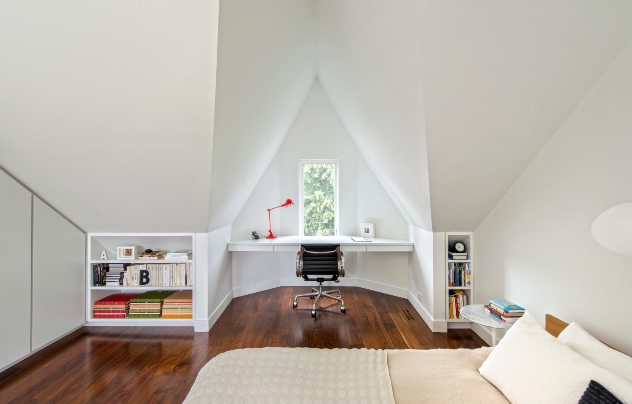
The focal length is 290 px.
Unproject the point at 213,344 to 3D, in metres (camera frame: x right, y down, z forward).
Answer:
(-1.05, 1.47, 2.96)

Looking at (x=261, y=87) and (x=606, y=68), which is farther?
(x=261, y=87)

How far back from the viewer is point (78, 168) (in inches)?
103

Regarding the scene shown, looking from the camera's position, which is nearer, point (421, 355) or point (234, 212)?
point (421, 355)

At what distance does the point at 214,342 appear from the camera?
300 centimetres

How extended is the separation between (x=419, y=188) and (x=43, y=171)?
11.5ft

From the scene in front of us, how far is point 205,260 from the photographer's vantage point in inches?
130

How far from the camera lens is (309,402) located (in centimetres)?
134

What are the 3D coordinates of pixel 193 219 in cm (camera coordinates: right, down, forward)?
(-134, 19, 314)

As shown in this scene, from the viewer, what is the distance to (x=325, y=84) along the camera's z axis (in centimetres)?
421

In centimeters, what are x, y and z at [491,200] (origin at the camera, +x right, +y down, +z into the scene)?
(165, -1, 271)

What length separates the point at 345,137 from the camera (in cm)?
467

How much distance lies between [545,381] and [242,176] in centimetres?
302

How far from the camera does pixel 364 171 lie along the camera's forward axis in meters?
4.64

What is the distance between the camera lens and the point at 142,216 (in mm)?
3182

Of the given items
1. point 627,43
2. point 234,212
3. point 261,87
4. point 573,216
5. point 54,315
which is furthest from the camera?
point 234,212

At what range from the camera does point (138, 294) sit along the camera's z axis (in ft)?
12.5

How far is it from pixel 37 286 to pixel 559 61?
14.9ft

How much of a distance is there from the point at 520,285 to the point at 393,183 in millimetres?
1612

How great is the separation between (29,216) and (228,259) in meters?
2.13

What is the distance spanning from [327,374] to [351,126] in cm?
316

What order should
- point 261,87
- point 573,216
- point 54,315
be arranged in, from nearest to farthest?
point 573,216, point 261,87, point 54,315

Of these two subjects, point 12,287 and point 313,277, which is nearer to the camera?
point 12,287
